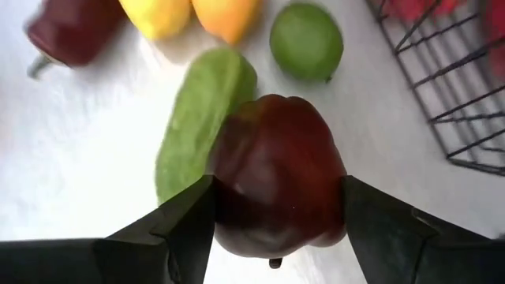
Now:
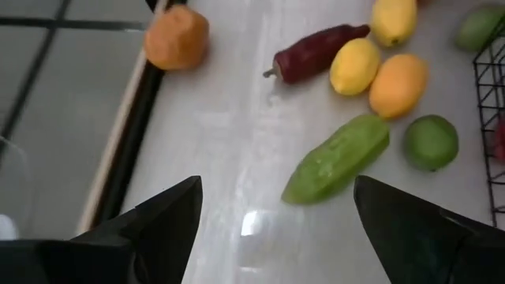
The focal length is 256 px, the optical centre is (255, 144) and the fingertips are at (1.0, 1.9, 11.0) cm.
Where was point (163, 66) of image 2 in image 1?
out of view
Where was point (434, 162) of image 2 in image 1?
[324, 68]
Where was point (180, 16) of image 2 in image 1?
out of view
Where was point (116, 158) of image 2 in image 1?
out of view
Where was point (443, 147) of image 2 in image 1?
[322, 44]
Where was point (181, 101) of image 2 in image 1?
out of view
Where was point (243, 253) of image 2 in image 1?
out of view
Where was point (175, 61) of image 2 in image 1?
out of view
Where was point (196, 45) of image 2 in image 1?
out of view
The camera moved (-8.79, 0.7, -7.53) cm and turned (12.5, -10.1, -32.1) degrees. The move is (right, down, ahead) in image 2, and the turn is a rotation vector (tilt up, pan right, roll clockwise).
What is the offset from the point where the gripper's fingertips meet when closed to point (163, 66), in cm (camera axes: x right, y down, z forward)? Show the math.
Match in image 1: out of view, so can't triangulate
Estimated depth ≈ 30.3 cm
Right of the camera = (x - centre x) * depth / focal length = (163 - 255) * 30.3 / 256 = -10.9 cm
Down from the camera = (y - centre y) * depth / focal length = (66 - 144) * 30.3 / 256 = -9.2 cm
Offset = (right, down, depth) - fingertips = (-10.9, -9.2, 30.3) - (1.0, 1.9, 11.0) = (-11.9, -11.1, 19.3) cm
Between the fingers? no
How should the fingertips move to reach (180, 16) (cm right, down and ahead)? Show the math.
Match in image 1: out of view, so can't triangulate
Estimated depth ≈ 28.6 cm
Right of the camera ≈ -8.4 cm
Down from the camera ≈ -14.5 cm
Offset = (right, down, depth) - fingertips = (-8.4, -14.5, 28.6) - (1.0, 1.9, 11.0) = (-9.4, -16.4, 17.6) cm
Between the fingers? no
